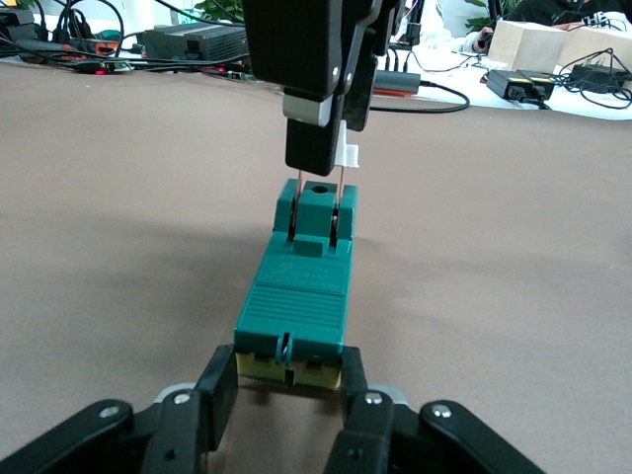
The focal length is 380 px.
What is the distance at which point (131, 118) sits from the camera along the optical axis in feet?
1.427

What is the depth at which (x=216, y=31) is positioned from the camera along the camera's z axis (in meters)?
0.705

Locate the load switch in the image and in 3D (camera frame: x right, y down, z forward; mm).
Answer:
[296,296], at (-9, 24, 163)

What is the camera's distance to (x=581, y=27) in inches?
32.79

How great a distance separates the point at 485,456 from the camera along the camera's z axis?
0.298 ft

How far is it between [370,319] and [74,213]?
0.703 feet

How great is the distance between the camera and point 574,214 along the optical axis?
303 millimetres

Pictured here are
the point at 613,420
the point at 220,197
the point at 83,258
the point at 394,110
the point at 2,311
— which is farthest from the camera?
the point at 394,110

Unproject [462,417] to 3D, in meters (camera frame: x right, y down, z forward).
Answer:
(0.040, 0.049, 0.106)

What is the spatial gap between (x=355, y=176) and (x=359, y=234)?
0.094 meters

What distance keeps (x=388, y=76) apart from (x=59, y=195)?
0.501 m

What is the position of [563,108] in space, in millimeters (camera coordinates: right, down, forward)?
(388, -211, 601)

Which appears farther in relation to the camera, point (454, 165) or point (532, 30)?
point (532, 30)

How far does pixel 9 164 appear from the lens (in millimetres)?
318

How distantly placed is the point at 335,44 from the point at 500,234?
0.636ft

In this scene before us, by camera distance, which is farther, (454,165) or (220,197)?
(454,165)

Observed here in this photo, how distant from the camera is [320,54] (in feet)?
0.439

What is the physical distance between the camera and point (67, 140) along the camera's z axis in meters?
0.369
